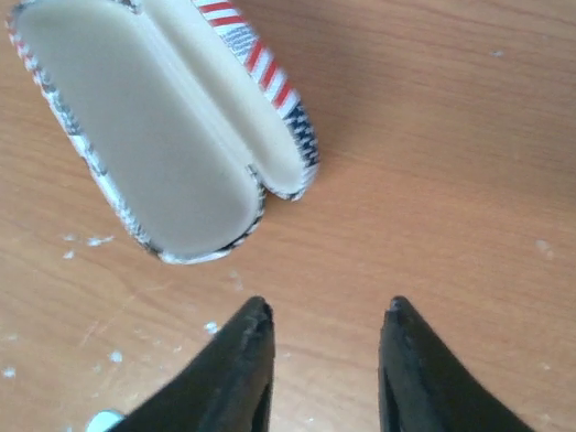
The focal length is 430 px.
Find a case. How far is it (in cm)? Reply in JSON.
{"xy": [182, 112], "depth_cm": 20.9}
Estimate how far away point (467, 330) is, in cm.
17.7
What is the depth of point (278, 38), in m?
0.216
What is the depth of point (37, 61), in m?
0.195
